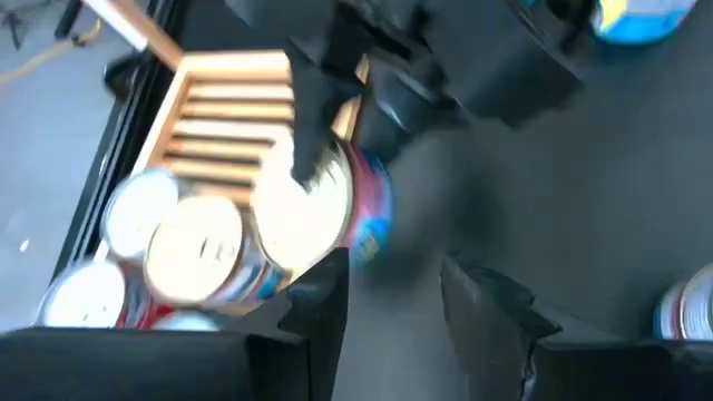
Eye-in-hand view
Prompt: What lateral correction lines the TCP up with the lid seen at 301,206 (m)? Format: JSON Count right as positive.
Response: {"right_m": -0.043}

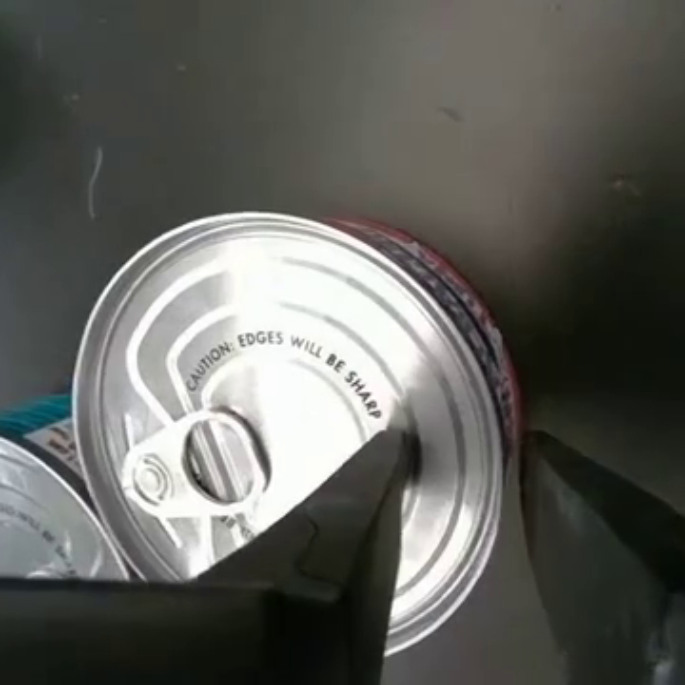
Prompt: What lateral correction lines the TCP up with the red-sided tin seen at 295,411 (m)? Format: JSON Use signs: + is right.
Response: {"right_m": -0.025}

